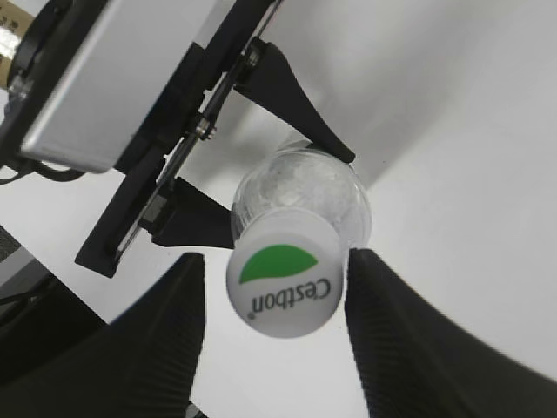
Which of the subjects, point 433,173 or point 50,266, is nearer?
point 433,173

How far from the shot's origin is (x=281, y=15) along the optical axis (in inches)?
10.57

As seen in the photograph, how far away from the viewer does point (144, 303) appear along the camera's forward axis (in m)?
0.090

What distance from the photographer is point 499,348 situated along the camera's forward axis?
28.7 centimetres

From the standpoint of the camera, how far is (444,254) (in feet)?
0.920

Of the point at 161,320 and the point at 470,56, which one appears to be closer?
the point at 161,320

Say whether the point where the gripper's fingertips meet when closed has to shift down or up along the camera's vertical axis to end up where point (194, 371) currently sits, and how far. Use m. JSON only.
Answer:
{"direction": "down", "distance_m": 0.020}

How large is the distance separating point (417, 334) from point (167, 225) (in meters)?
0.126

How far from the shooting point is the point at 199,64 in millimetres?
156

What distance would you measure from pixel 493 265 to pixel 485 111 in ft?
0.321

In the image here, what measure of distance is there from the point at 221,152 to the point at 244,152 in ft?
0.051

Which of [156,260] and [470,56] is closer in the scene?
[470,56]

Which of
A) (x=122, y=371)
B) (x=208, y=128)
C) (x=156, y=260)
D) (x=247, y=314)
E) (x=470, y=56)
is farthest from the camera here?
(x=156, y=260)

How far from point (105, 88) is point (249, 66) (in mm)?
71

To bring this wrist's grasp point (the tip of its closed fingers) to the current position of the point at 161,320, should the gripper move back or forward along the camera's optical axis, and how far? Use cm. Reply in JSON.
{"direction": "back", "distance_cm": 3.8}

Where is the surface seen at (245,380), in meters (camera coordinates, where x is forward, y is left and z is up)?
(0.317, 0.026, -0.138)

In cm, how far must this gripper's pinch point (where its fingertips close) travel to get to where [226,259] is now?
18.7

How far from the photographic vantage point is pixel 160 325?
82 millimetres

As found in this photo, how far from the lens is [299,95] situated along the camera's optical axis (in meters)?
0.181

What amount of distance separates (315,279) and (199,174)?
0.196 m

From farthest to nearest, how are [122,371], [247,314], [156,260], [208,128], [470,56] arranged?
1. [156,260]
2. [470,56]
3. [208,128]
4. [247,314]
5. [122,371]

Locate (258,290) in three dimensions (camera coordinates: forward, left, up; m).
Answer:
(0.114, 0.006, -0.026)

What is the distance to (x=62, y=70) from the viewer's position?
0.104m

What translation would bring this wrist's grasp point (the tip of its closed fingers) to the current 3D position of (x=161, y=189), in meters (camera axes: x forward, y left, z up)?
(0.053, 0.047, 0.027)

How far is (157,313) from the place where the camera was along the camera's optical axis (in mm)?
85

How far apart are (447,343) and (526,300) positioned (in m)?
0.246

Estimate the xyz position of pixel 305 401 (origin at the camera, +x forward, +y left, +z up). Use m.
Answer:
(0.313, -0.018, -0.151)
